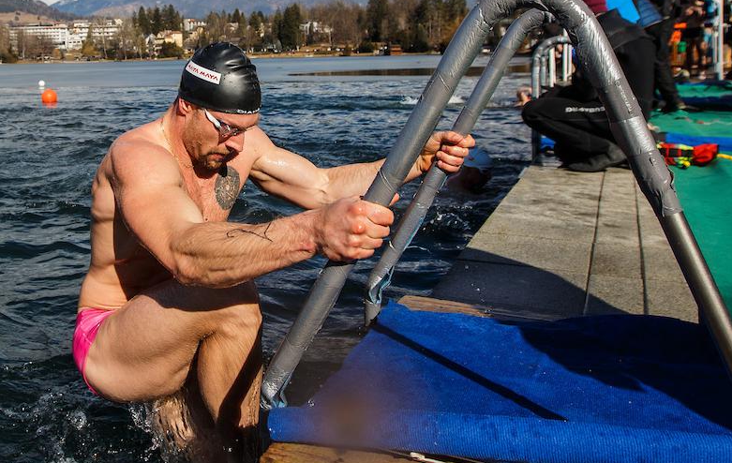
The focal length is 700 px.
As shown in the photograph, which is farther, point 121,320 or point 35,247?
point 35,247

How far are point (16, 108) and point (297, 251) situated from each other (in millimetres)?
31054

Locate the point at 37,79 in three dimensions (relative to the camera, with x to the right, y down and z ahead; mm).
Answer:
(-28918, -13445, 60815)

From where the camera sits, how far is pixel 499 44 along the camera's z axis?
90.0 inches

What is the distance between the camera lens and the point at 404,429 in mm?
2322

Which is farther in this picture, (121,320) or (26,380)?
(26,380)

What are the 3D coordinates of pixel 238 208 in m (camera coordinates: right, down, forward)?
(-1.84, -0.34, 10.08)

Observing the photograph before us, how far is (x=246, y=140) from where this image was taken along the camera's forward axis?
387 centimetres

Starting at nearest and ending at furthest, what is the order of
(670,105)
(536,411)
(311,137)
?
(536,411) → (670,105) → (311,137)

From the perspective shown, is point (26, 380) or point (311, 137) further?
point (311, 137)

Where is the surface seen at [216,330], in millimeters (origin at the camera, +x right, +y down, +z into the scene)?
(-672, 440, 3150)

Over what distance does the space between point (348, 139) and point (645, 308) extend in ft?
44.0

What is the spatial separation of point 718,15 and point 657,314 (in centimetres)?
1732

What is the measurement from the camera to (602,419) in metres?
2.35

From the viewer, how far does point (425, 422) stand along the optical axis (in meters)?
2.30

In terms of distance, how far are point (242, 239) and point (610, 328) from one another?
179cm

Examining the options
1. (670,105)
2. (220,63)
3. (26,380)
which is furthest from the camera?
(670,105)

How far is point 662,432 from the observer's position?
2.11 meters

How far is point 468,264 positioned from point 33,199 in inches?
359

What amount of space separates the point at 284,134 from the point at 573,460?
16.4 metres

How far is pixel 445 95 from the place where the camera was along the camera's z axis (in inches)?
78.3

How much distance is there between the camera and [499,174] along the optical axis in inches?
452

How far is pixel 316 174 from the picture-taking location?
3856 millimetres
